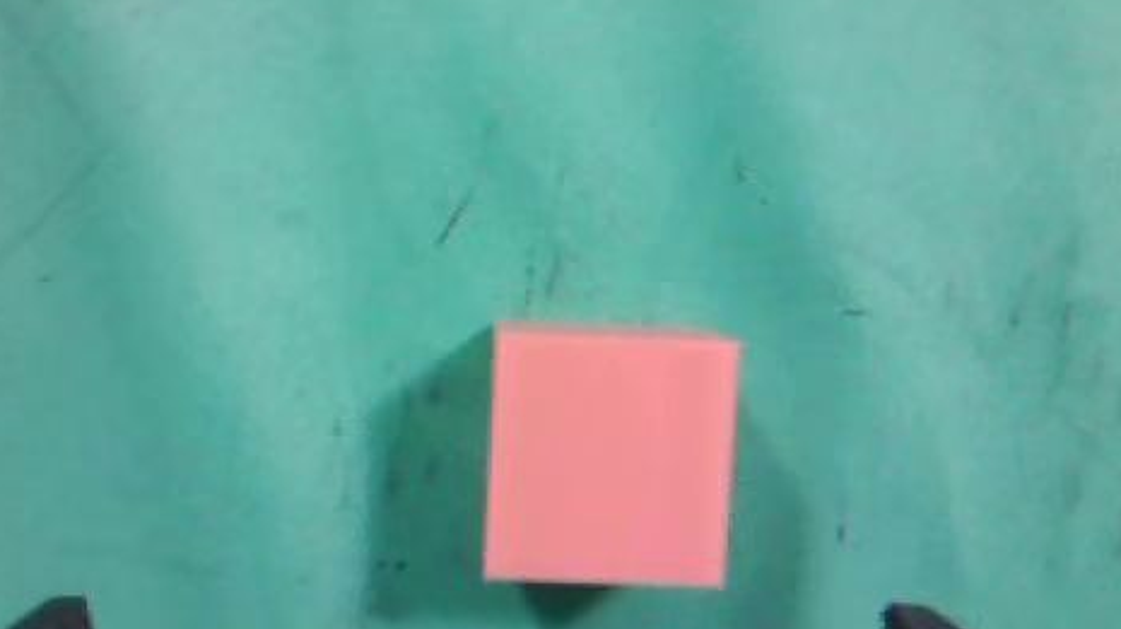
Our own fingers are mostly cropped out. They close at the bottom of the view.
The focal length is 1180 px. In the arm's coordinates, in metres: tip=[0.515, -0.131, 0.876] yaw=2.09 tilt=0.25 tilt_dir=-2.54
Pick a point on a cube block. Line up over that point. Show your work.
Cube block: pixel (611, 456)
Spot straight below the gripper: (481, 514)
Gap right in the image ≈ 0.017 m
Gap up in the image ≈ 0.008 m
Image right, in the arm's axes = (cos(yaw), sin(yaw)) = (cos(2.09), sin(2.09)) = (-0.496, 0.868)
Image up, in the arm's axes = (-sin(yaw), cos(yaw)) = (-0.868, -0.496)
Move = gap right × image right + gap up × image up = 0.017 × (-0.496, 0.868) + 0.008 × (-0.868, -0.496) = (-0.015, 0.011) m
New position = tip + move = (0.515, -0.131) + (-0.015, 0.011) = (0.500, -0.120) m
Length of the move = √((-0.015)² + 0.011²) = 0.019 m
Already lined up (within 0.02 m)? 0.019 < 0.02, so yes
